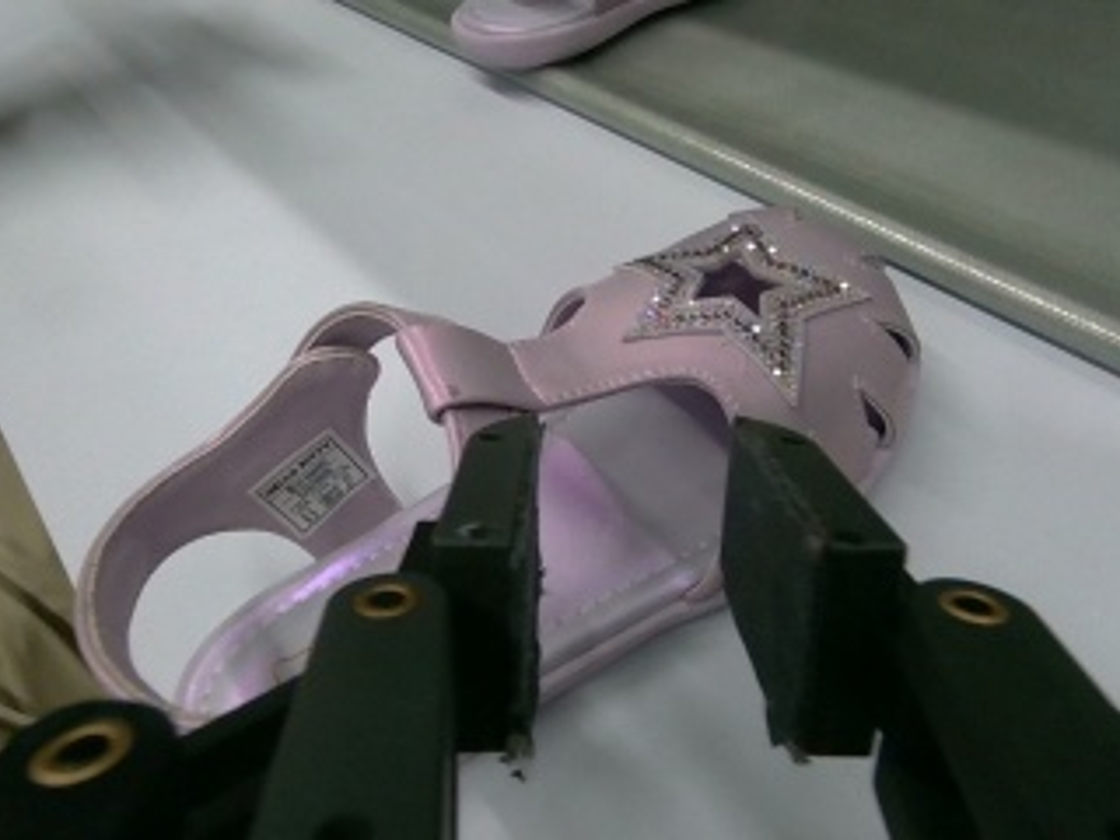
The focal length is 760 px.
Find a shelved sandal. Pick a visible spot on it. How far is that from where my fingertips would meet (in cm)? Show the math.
Where the fingertips would meet: at (618, 478), depth ~ 11.2 cm
Shelved sandal: at (747, 323), depth ~ 14.4 cm
Forward = object depth - fingertip depth = 14.4 - 11.2 = 3.2 cm
Right of the fingertips ~ 2.7 cm
Down from the fingertips ~ -2.7 cm
Total distance = sqrt(forward**2 + right**2 + down**2) = sqrt(3.2**2 + 2.7**2 + (-2.7)**2) = 5.0 cm
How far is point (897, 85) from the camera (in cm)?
25.0
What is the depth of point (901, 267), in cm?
20.4
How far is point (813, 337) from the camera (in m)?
0.145
